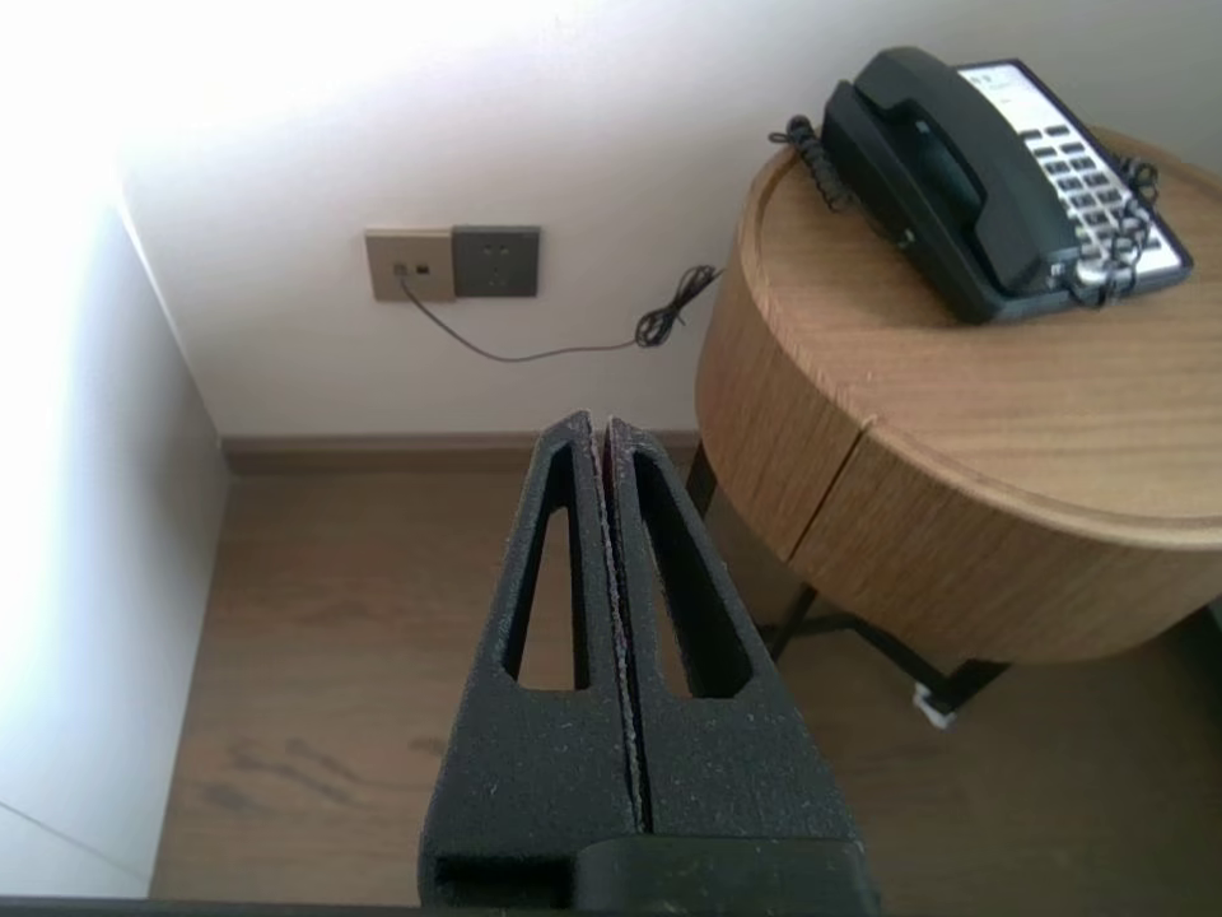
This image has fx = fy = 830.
Verify: width of the phone > 10 cm?
Answer:
yes
